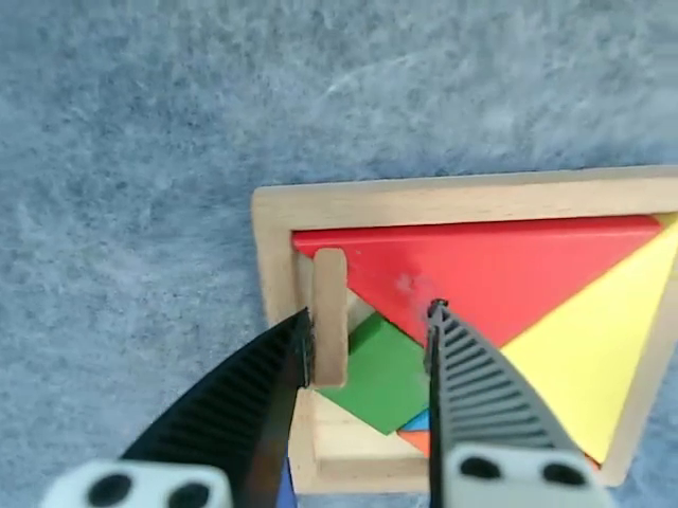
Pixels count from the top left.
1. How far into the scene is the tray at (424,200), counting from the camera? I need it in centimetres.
Approx. 12cm
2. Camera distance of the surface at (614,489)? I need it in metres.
Approx. 0.19m
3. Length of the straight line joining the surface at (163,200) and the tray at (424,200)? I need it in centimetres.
Approx. 7cm
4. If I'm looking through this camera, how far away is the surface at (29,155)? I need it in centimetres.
Approx. 12cm
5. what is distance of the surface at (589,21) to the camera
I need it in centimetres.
Approx. 11cm
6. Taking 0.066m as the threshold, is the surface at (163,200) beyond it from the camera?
Yes
